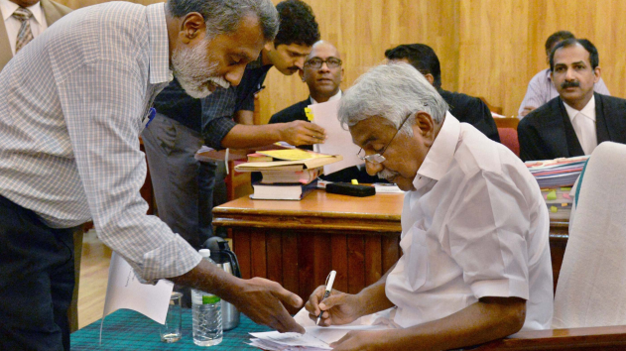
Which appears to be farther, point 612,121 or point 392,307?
point 612,121

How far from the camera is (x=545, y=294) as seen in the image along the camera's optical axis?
4.70 feet

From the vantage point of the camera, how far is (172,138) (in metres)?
3.09

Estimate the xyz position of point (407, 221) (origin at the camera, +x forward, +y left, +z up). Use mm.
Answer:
(1577, -220, -108)

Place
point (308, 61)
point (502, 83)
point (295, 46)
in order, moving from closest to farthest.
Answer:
point (295, 46) < point (308, 61) < point (502, 83)

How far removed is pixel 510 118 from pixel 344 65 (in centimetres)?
250

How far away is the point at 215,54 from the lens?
4.43ft

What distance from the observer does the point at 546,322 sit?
1.45 meters

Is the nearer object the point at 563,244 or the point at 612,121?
the point at 563,244

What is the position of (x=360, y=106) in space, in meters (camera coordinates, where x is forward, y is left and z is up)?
(1.45, -0.10, 0.15)

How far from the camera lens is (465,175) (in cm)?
133

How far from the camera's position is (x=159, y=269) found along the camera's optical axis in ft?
4.16

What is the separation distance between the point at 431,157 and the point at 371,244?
39.1 inches

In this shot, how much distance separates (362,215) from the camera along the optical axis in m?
2.30

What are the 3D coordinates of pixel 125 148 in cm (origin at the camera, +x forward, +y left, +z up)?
(125, 35, 5)

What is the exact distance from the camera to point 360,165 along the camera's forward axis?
3.06 metres

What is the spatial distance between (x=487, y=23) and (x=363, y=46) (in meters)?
1.19

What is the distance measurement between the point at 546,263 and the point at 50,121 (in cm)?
105

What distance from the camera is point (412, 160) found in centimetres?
144

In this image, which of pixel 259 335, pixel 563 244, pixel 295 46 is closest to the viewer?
pixel 259 335

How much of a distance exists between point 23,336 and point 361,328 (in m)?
0.74

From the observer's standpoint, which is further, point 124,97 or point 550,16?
point 550,16

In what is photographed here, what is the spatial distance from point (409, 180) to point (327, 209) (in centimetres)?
92
